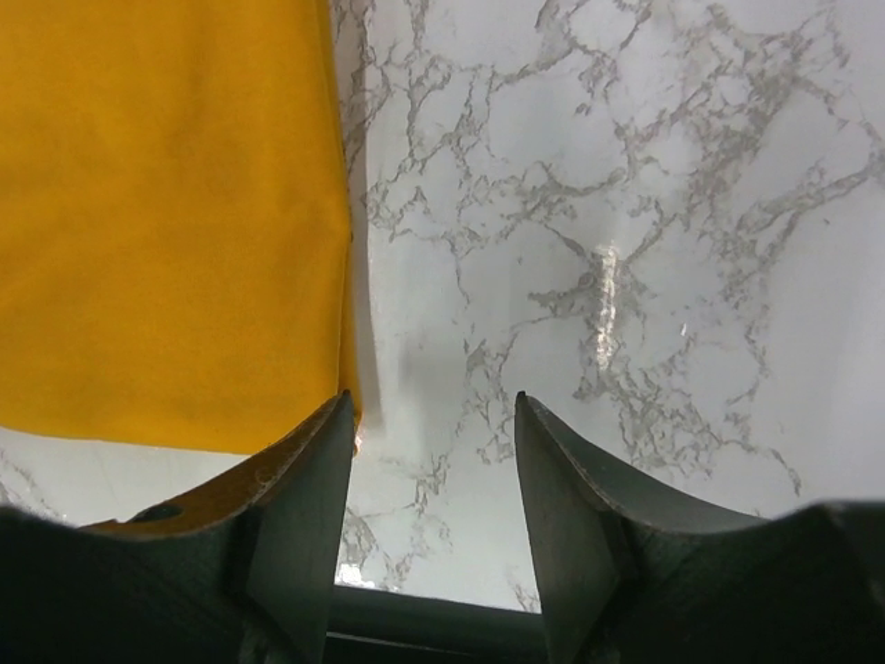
Question: Operator check: the yellow cloth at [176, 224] left or right of TCP?
(a) left
(b) right
Answer: a

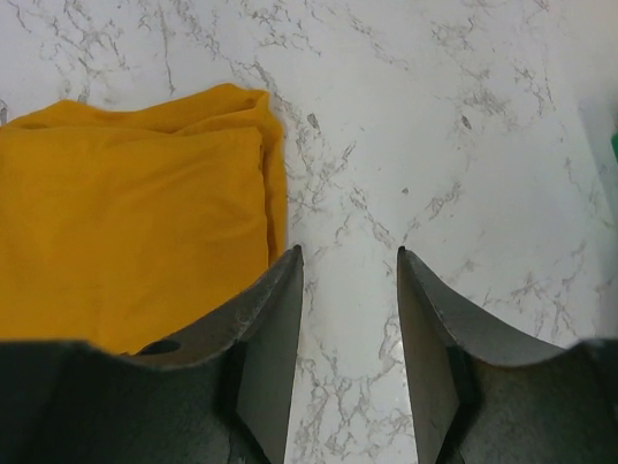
Question: Operator check: the yellow cloth at [132, 220] left or right of TCP?
(a) left
(b) right
Answer: a

